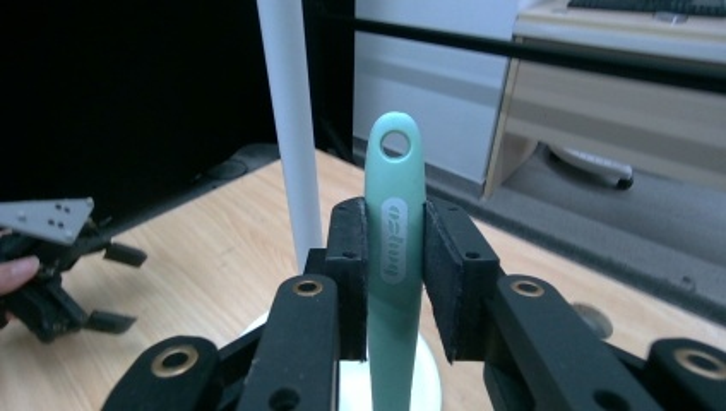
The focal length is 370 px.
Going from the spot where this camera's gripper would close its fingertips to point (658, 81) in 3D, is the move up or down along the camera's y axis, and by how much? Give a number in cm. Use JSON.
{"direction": "up", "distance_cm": 28.4}

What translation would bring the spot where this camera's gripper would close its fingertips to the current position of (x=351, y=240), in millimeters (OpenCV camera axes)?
(-11, 1, -30)

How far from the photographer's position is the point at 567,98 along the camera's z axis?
4.200 feet

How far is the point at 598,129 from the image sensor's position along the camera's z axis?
1.256 m

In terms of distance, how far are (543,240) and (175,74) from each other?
5.332 feet

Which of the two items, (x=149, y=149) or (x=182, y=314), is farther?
(x=149, y=149)

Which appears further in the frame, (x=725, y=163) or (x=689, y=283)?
(x=689, y=283)

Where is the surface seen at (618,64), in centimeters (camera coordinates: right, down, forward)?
(59.8, -32.9, 86.1)

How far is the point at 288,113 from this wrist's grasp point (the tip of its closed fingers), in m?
0.094

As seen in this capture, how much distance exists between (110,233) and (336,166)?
1.319 meters

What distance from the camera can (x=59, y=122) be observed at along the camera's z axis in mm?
1273

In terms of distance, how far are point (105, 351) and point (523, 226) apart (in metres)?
1.464

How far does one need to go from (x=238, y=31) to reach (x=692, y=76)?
162.1cm

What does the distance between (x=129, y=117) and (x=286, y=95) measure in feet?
5.167

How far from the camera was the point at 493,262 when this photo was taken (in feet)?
0.245

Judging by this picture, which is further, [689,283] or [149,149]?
[149,149]

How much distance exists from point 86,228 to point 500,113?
1378mm

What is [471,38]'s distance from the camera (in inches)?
42.18

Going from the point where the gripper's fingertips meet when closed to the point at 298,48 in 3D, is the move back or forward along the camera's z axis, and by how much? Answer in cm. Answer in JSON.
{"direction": "forward", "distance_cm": 5.8}

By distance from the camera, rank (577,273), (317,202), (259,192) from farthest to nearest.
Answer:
(259,192)
(577,273)
(317,202)

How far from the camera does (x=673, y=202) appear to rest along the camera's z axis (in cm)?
163.5

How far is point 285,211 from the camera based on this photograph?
1.877 ft

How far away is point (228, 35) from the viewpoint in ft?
5.372

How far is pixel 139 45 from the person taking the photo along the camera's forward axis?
4.508 feet

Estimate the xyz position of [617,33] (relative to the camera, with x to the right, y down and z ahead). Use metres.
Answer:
(0.738, -0.498, 1.069)

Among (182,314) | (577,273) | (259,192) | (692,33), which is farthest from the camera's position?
(692,33)

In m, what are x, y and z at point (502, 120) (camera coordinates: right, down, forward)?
(0.551, -0.332, 1.461)
